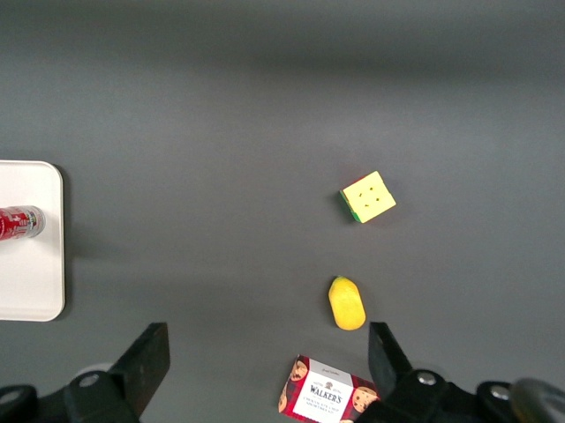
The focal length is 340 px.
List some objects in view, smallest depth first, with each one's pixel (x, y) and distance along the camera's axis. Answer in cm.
yellow cube: [368, 197]; 49.3 cm
yellow mango: [344, 297]; 50.6 cm
red Walkers cookie box: [314, 391]; 52.4 cm
red soda can: [26, 221]; 52.8 cm
white tray: [32, 277]; 56.9 cm

